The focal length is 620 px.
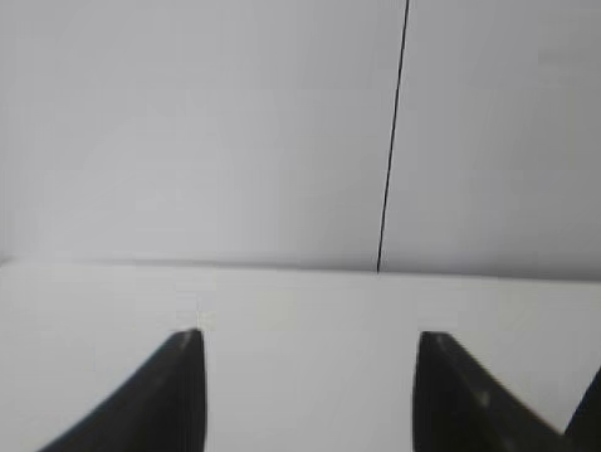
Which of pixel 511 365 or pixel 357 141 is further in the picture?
pixel 357 141

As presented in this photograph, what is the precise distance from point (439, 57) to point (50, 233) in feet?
1.288

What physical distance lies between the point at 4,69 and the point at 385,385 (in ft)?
1.319

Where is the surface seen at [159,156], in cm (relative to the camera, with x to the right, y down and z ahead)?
(-12.8, -6.3, 55.8)

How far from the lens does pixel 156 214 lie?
586 mm

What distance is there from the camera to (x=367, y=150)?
21.85 inches

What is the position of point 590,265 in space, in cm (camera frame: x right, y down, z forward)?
(28.3, 3.8, 61.2)

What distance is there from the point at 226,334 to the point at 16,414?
0.491ft

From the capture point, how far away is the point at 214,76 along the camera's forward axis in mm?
523

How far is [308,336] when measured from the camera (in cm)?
47.3

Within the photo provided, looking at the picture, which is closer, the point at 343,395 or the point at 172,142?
the point at 343,395

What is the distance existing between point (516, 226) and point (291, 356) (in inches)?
10.69

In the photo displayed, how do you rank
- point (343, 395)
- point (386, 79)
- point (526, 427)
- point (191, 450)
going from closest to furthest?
point (526, 427) → point (191, 450) → point (343, 395) → point (386, 79)

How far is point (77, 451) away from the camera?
78mm

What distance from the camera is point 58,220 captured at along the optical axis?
589 millimetres

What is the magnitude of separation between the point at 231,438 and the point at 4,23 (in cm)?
37.6

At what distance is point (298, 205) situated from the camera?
0.582 m

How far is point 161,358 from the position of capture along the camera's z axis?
0.340 feet

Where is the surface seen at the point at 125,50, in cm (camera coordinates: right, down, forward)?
(-14.6, -14.6, 51.4)

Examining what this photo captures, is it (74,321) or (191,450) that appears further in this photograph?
(74,321)

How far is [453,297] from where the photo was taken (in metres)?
0.532

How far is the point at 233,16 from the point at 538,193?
31.8 cm

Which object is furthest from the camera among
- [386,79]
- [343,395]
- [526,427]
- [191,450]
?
[386,79]
